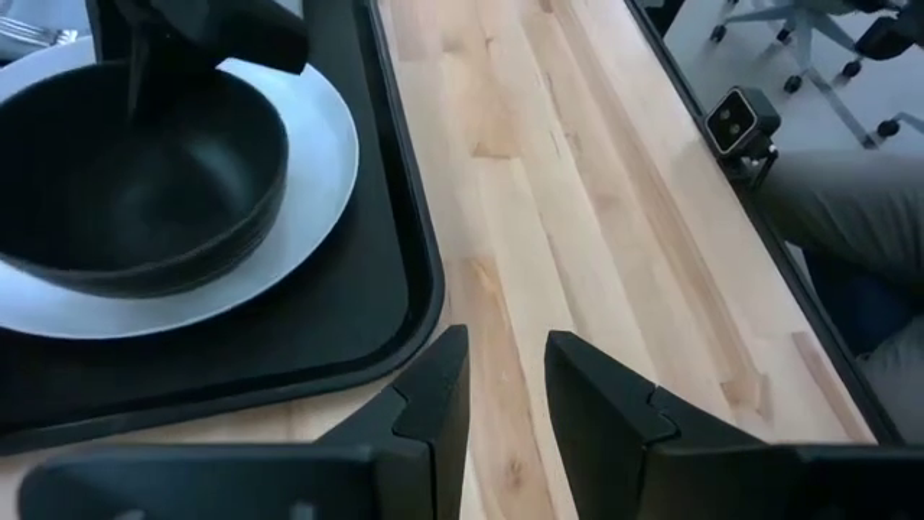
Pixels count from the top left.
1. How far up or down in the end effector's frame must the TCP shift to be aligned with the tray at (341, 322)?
down: 7.9 centimetres
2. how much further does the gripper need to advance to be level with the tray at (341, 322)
16.5 centimetres
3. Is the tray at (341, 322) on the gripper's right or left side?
left
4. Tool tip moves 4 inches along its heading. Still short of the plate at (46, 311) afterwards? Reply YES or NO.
YES
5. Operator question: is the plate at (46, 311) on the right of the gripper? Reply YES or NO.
NO
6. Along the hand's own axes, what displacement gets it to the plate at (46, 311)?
left: 24.3 centimetres; down: 5.7 centimetres; forward: 13.4 centimetres
